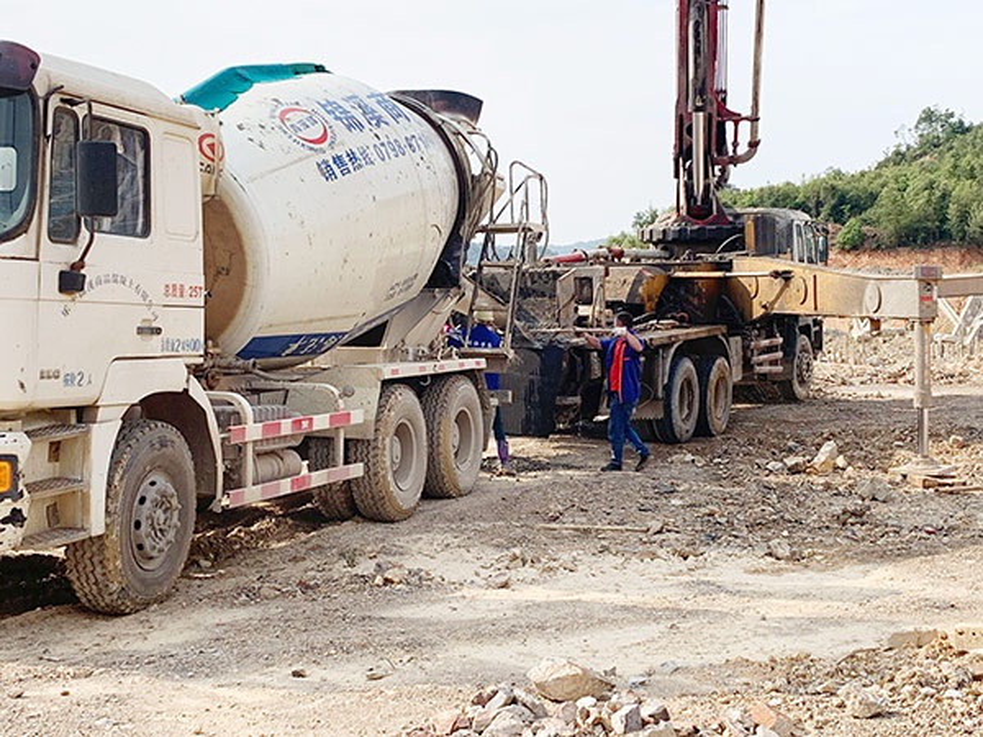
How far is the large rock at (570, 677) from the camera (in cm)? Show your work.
Edges: (528, 680), (612, 680)
Real size ≈ 32.9 cm
Apparent size = 612 - 528 = 84 px
Focal length ≈ 1270 px
Distance from the camera = focal length · real size / apparent size = 1270 · 32.9 / 84 = 497.4 cm
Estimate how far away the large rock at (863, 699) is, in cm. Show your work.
Edges: (841, 689), (882, 716)
Real size ≈ 18.2 cm
Apparent size = √((882 - 841)² + (716 - 689)²) = 49 px
Distance from the camera = focal length · real size / apparent size = 1270 · 18.2 / 49 = 471.7 cm
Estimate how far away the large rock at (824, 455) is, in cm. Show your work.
Edges: (836, 443), (817, 473)
Real size ≈ 32.7 cm
Apparent size = √((836 - 817)² + (473 - 443)²) = 36 px
Distance from the camera = focal length · real size / apparent size = 1270 · 32.7 / 36 = 1153.6 cm
